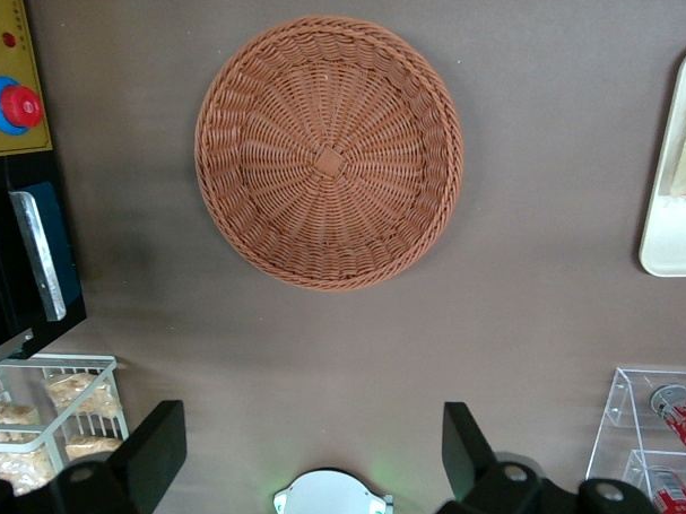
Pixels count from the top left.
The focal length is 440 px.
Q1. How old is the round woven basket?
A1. Can't tell from the photo.

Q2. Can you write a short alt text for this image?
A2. A robot's view of a gray surface with a round wicker basket and several items around the edges.

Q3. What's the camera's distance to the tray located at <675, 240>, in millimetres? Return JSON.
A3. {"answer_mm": 520}

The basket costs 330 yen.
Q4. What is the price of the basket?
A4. The basket costs 330 yen.

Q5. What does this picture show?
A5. It shows a gray surface with a round woven item near the top center, a white item at the right edge, a white rack of packaged food and a clear holder with cans at the lower sides, and dark gripper parts along the bottom.

